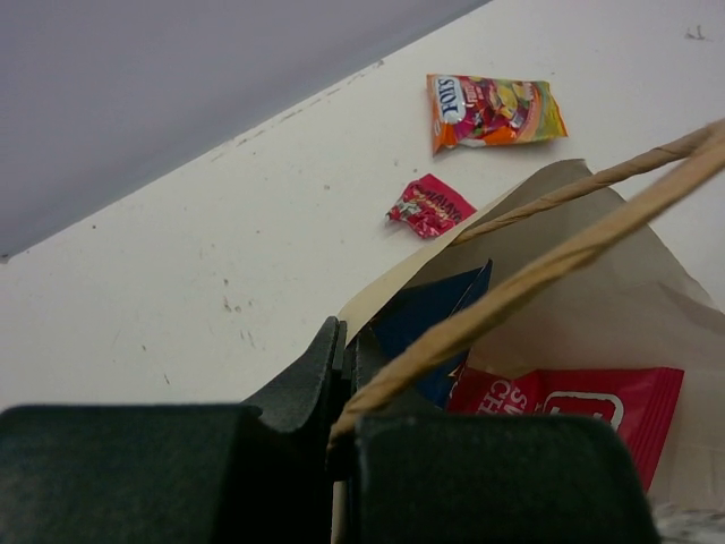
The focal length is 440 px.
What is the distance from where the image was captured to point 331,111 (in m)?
0.60

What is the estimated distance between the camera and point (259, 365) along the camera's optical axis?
43.4cm

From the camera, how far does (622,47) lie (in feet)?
1.97

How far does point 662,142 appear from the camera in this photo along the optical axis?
51.1 cm

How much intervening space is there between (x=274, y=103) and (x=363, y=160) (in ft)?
0.59

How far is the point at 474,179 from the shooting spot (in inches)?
20.31

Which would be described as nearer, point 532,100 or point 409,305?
point 409,305

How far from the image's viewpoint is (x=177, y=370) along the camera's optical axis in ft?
1.45

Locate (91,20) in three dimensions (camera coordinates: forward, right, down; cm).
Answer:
(45.6, -29.1, -26.6)

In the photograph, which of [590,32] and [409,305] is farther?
[590,32]

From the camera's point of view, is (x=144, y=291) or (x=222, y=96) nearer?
(x=144, y=291)

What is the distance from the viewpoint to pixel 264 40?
571 mm

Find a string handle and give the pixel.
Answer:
(566,244)

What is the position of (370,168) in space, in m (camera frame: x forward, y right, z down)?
(0.545, 0.002, -0.132)

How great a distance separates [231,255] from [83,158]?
240mm

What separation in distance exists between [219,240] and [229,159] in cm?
13.1

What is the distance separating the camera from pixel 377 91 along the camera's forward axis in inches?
24.15

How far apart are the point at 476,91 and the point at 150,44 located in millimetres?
386
